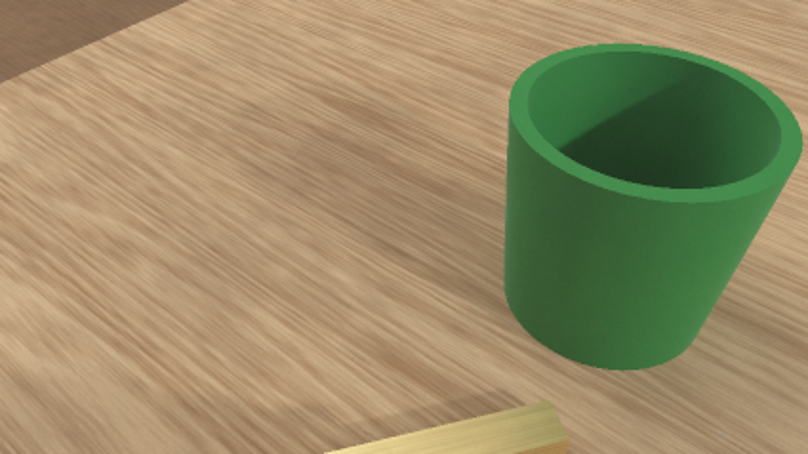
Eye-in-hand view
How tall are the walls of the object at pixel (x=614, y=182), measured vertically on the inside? about 68 mm
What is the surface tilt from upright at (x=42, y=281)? about 90°
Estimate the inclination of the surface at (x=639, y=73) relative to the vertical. about 4°
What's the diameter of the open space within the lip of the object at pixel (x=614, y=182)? about 64 mm
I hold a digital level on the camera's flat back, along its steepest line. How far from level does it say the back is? about 47°
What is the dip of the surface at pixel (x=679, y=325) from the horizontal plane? about 85°
